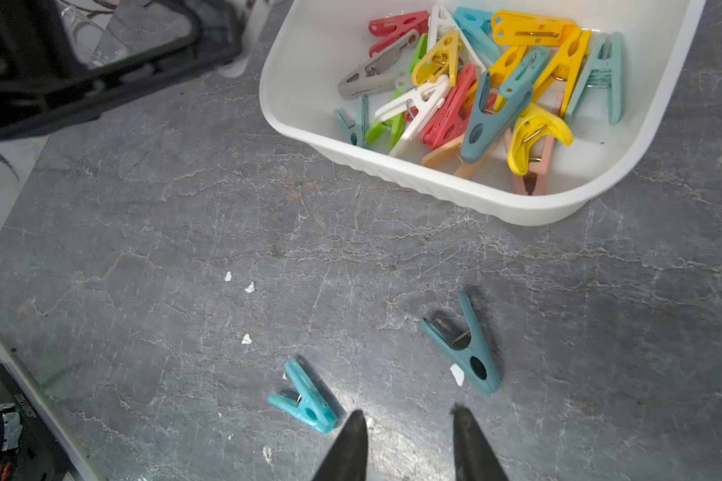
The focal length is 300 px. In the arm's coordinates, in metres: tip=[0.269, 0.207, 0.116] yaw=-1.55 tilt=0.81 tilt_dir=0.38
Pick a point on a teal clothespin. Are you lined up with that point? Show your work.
Teal clothespin: pixel (473, 359)
Where the gripper would land if lowered vertically: (462, 391)
Error right in the picture ≈ 0.009 m
Error up in the picture ≈ 0.019 m
Picture right, in the arm's axes = (cos(yaw), sin(yaw)) = (cos(-1.55), sin(-1.55)) = (0.021, -1.000)
Picture up, in the arm's axes = (-sin(yaw), cos(yaw)) = (1.000, 0.021)
Move = error right · picture right + error up · picture up = 0.009 · (0.021, -1.000) + 0.019 · (1.000, 0.021) = (0.019, -0.009) m
New position = tip + move = (0.269, 0.207) + (0.019, -0.009) = (0.288, 0.198) m
Distance to move = √(0.019² + (-0.009)²) = 0.021 m
Lined up (within 0.02 m)? 0.021 ≥ 0.02, so no
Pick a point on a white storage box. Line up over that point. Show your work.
White storage box: pixel (324, 40)
Where the gripper would land if lowered vertically: (462, 391)
Error right in the picture ≈ -0.092 m
Error up in the picture ≈ 0.247 m
Picture right, in the arm's axes = (cos(yaw), sin(yaw)) = (cos(-1.55), sin(-1.55)) = (0.021, -1.000)
Picture up, in the arm's axes = (-sin(yaw), cos(yaw)) = (1.000, 0.021)
Move = error right · picture right + error up · picture up = -0.092 · (0.021, -1.000) + 0.247 · (1.000, 0.021) = (0.245, 0.097) m
New position = tip + move = (0.269, 0.207) + (0.245, 0.097) = (0.514, 0.304) m
Distance to move = √(0.245² + 0.097²) = 0.264 m
Lined up already (within 0.02 m)? 0.264 ≥ 0.02, so no
